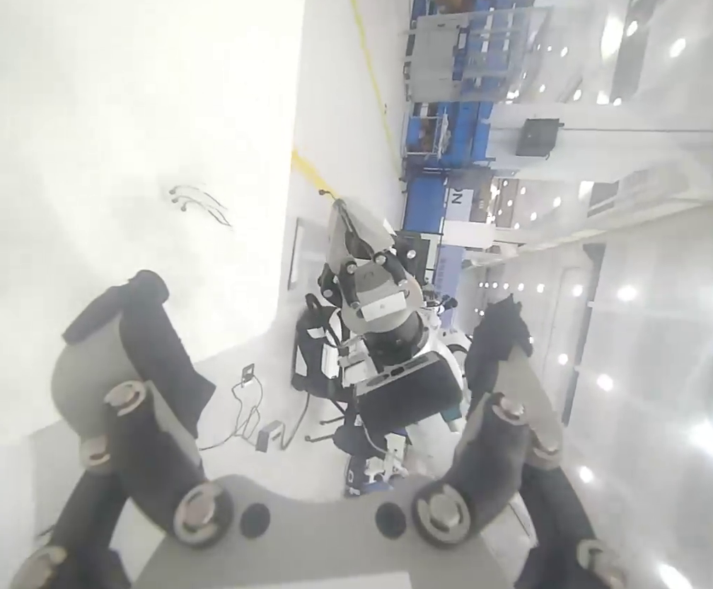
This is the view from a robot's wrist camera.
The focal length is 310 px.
| point (211, 191) distance from viewpoint | 1ft |
| range to point (165, 183) | 1ft |
| depth to point (375, 106) | 12ft |
| point (211, 452) distance from lens | 5ft |
| farthest of point (376, 226) and point (648, 12) | Point (648, 12) |
| point (539, 214) observed depth | 22ft |
| Distance (point (211, 452), point (376, 226)) | 6ft |
